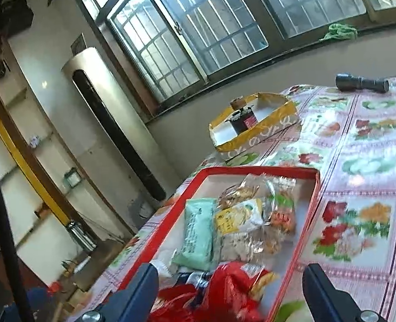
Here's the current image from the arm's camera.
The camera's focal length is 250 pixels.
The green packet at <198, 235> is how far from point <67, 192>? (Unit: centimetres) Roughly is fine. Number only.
186
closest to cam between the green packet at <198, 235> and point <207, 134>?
green packet at <198, 235>
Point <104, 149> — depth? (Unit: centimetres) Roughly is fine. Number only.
211
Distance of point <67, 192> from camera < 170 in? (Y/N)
Y
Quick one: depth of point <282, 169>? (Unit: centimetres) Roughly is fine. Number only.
32
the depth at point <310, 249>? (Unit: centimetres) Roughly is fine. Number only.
24
